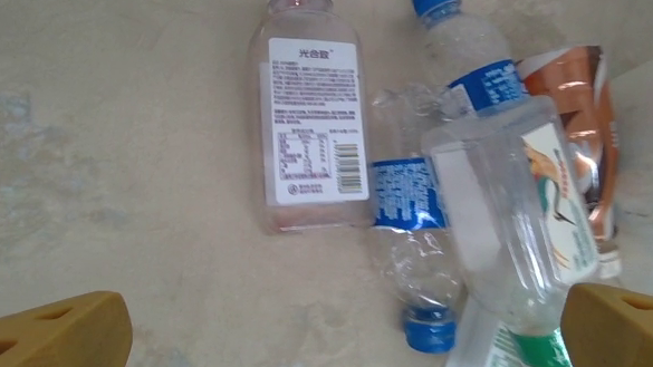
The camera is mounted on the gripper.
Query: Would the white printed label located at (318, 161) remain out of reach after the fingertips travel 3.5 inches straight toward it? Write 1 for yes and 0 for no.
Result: 1
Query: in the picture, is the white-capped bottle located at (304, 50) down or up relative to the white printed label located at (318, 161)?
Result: up
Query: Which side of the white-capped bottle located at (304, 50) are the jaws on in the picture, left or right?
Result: right
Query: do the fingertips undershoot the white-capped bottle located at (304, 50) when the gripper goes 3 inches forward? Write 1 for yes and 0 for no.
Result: 1
